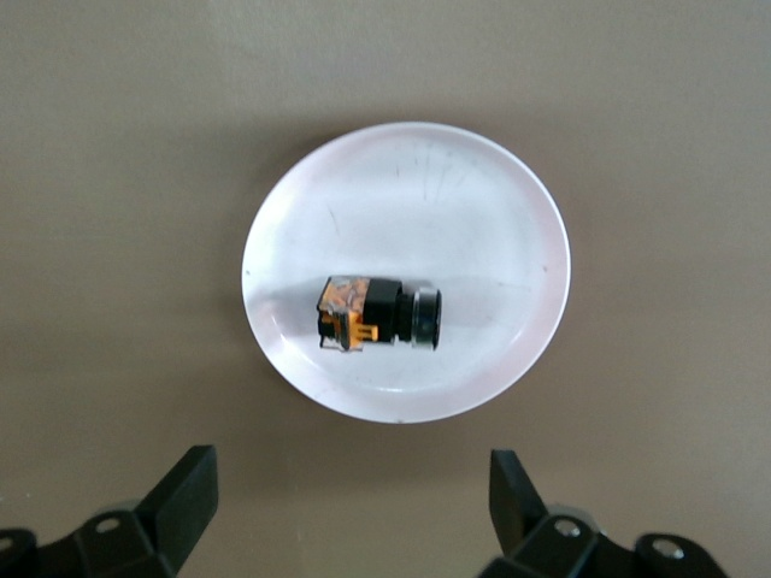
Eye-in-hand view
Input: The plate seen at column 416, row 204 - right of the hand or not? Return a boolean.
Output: true
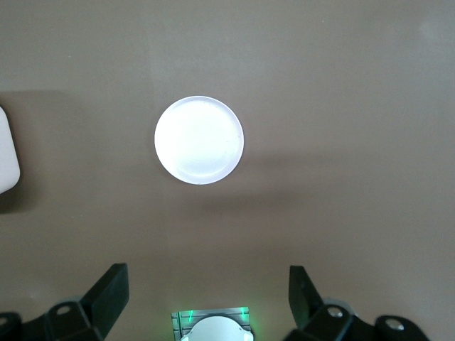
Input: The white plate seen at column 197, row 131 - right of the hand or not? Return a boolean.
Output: false
